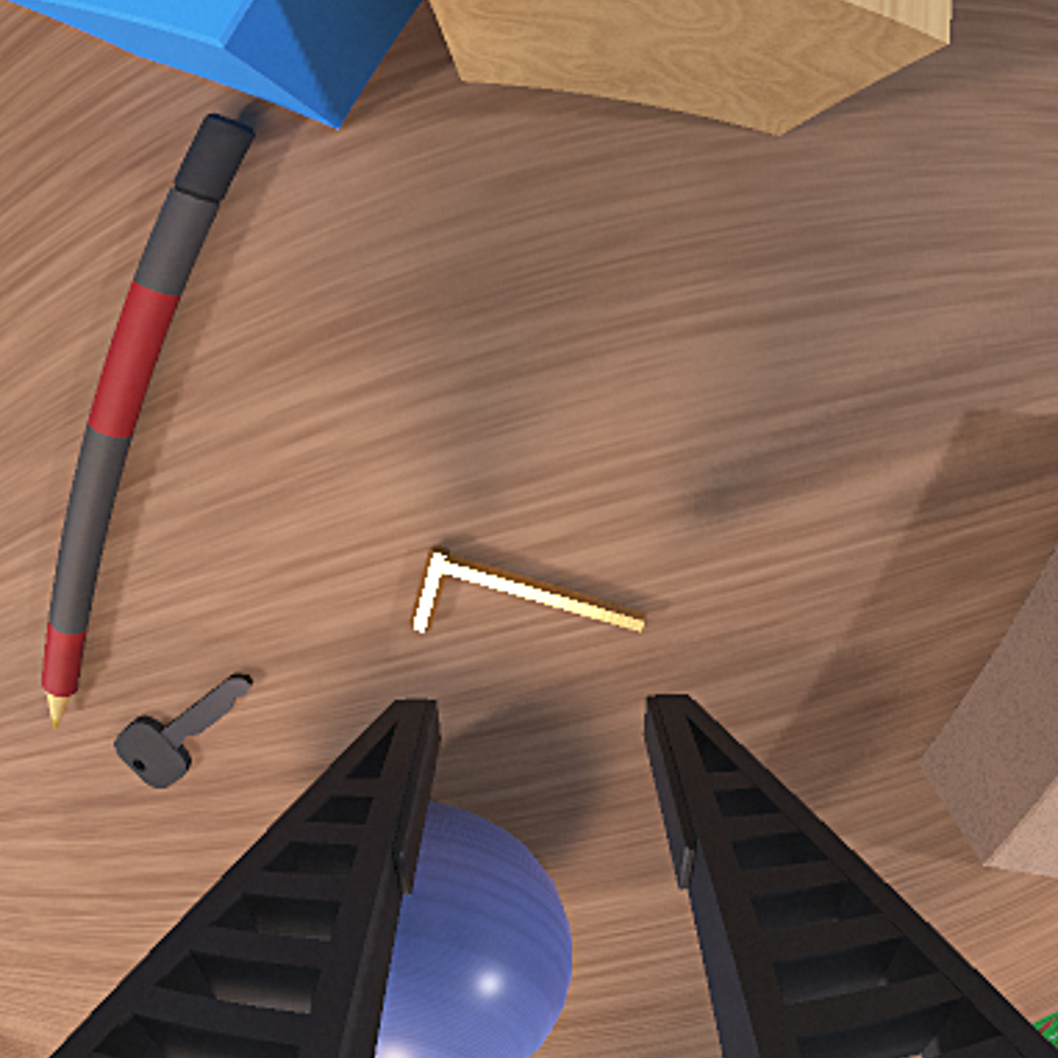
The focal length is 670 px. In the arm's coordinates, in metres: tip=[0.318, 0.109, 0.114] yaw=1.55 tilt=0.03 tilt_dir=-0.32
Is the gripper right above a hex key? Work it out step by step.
Hex key: pixel (509, 584)
Where the gripper would land: (541, 612)
Error right in the image ≈ -0.006 m
Error up in the image ≈ 0.008 m
Image right, in the arm's axes = (cos(yaw), sin(yaw)) = (cos(1.55), sin(1.55)) = (0.021, 1.000)
Image up, in the arm's axes = (-sin(yaw), cos(yaw)) = (-1.000, 0.021)
Move = error right × image right + error up × image up = -0.006 × (0.021, 1.000) + 0.008 × (-1.000, 0.021) = (-0.008, -0.006) m
Target = tip + move = (0.318, 0.109) + (-0.008, -0.006) = (0.310, 0.103) m
Length of the move = √((-0.008)² + (-0.006)²) = 0.010 m
Lined up (within 0.02 m)? 0.010 < 0.02, so yes
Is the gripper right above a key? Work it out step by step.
Key: pixel (162, 745)
Where the gripper would land: (541, 612)
Error right in the image ≈ -0.093 m
Error up in the image ≈ -0.034 m
Image right, in the arm's axes = (cos(yaw), sin(yaw)) = (cos(1.55), sin(1.55)) = (0.021, 1.000)
Image up, in the arm's axes = (-sin(yaw), cos(yaw)) = (-1.000, 0.021)
Move = error right × image right + error up × image up = -0.093 × (0.021, 1.000) + (-0.034) × (-1.000, 0.021) = (0.032, -0.094) m
Target = tip + move = (0.318, 0.109) + (0.032, -0.094) = (0.350, 0.015) m
Length of the move = √(0.032² + (-0.094)²) = 0.099 m
Lined up (within 0.02 m)? 0.099 ≥ 0.02, so no
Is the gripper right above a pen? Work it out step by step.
Pen: pixel (126, 390)
Where the gripper would land: (541, 612)
Error right in the image ≈ -0.074 m
Error up in the image ≈ 0.050 m
Image right, in the arm's axes = (cos(yaw), sin(yaw)) = (cos(1.55), sin(1.55)) = (0.021, 1.000)
Image up, in the arm's axes = (-sin(yaw), cos(yaw)) = (-1.000, 0.021)
Move = error right × image right + error up × image up = -0.074 × (0.021, 1.000) + 0.050 × (-1.000, 0.021) = (-0.052, -0.073) m
Target = tip + move = (0.318, 0.109) + (-0.052, -0.073) = (0.266, 0.036) m
Length of the move = √((-0.052)² + (-0.073)²) = 0.090 m
Lined up (within 0.02 m)? 0.090 ≥ 0.02, so no
